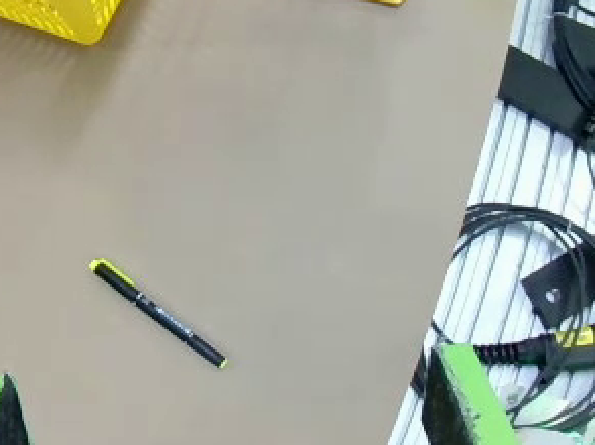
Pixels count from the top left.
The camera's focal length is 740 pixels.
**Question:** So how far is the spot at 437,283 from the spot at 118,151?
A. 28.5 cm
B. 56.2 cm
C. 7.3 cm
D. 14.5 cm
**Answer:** A

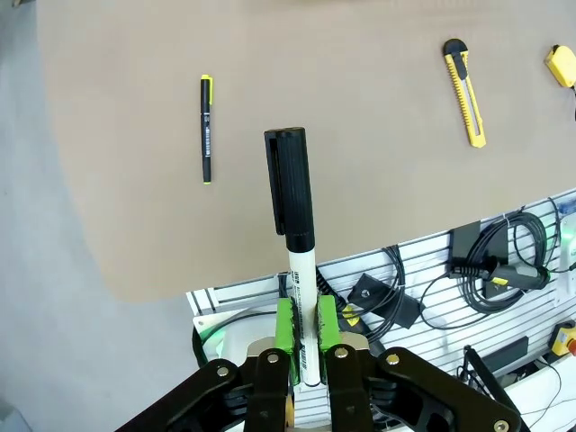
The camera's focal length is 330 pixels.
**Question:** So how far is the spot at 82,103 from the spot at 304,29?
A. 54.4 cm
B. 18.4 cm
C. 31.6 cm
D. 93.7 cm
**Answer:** C

